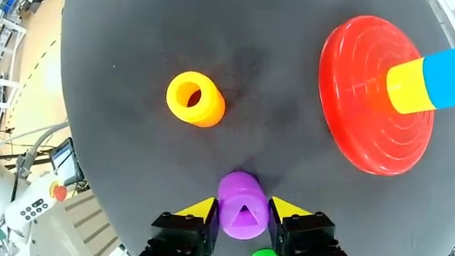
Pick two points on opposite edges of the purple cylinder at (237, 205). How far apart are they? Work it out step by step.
Real size ≈ 2.8 cm
Edges: (218, 205), (268, 205)
Apparent size = 268 − 218 = 50 px
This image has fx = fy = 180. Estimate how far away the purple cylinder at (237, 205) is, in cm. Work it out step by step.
Distance from the camera = focal length × real size / apparent size = 180 × 2.8 / 50 = 10.1 cm
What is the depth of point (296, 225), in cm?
7.1
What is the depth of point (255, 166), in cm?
14.6
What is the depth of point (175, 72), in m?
0.141
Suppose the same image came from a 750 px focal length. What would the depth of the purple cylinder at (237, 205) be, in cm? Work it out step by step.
Distance from the camera = focal length × real size / apparent size = 750 × 2.8 / 50 = 42.0 cm
